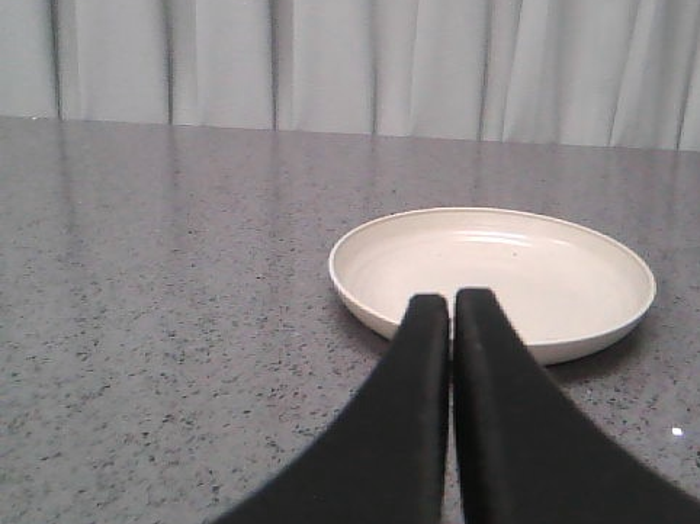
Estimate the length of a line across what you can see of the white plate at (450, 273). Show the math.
Physical size ≈ 19.0 cm
Edge pixels: (331, 254), (648, 307)
Apparent size = sqrt((648 - 331)^2 + (307 - 254)^2) = 321 px
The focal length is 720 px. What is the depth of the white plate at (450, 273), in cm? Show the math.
Depth = focal length * physical size / apparent size = 720 * 19.0 / 321 = 42.6 cm
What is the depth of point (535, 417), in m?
0.079
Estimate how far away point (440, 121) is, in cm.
86.6
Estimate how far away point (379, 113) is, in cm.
87.5
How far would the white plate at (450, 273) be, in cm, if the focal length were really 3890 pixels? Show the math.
Depth = focal length * physical size / apparent size = 3890 * 19.0 / 321 = 230.2 cm
